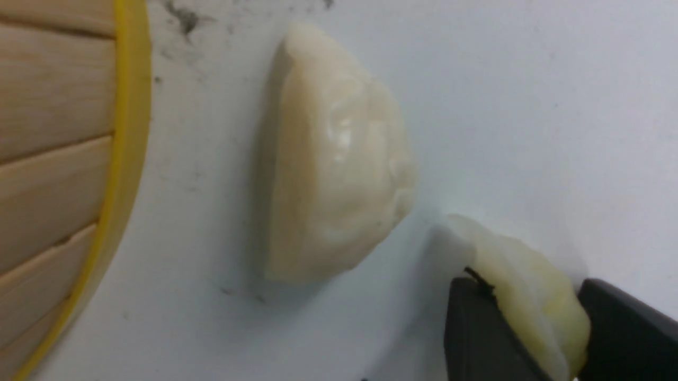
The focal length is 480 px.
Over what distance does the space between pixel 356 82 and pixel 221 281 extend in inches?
2.46

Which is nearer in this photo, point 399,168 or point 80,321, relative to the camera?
point 399,168

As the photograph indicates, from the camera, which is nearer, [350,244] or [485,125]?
[350,244]

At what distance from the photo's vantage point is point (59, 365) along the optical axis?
125 millimetres

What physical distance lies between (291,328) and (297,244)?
44 millimetres

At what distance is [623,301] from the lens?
0.103 m

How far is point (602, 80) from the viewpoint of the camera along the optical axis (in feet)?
0.361

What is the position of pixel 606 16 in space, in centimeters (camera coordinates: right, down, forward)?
(5.9, -4.0, 10.7)

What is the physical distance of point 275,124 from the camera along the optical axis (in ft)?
0.361

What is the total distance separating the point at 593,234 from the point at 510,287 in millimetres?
32

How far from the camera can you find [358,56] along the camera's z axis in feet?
0.355

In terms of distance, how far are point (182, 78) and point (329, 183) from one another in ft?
0.159

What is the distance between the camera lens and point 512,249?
0.363 ft

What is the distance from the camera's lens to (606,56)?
0.109 m

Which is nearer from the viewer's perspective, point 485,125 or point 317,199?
point 317,199

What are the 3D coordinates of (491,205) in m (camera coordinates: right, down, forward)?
(0.036, 0.002, 0.117)

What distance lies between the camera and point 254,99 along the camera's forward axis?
109mm

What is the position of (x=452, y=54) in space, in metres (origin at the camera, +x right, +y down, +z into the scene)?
(0.025, -0.032, 0.109)

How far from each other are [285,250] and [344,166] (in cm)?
2.2

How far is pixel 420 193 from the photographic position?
11.6cm
